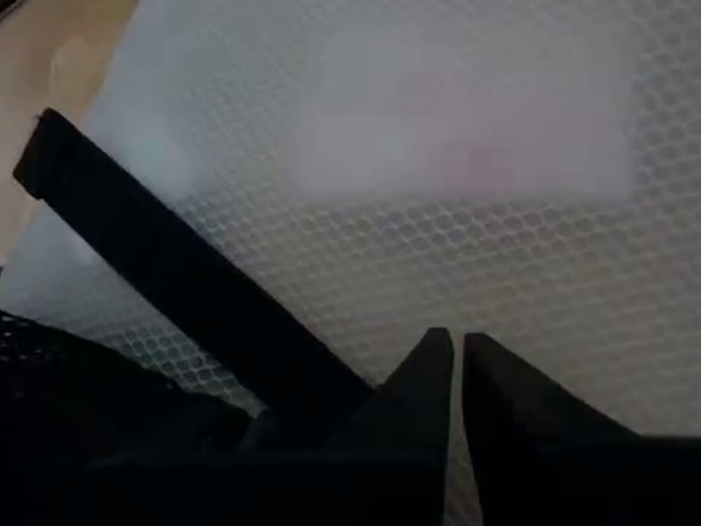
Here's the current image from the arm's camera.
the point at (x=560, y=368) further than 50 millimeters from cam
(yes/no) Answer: Yes.
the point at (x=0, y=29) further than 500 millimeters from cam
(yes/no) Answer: No.
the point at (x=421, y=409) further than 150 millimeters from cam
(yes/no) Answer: No.
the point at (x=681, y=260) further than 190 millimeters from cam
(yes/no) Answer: No.
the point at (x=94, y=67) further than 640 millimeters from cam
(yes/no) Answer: No.
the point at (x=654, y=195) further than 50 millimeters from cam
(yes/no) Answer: Yes.
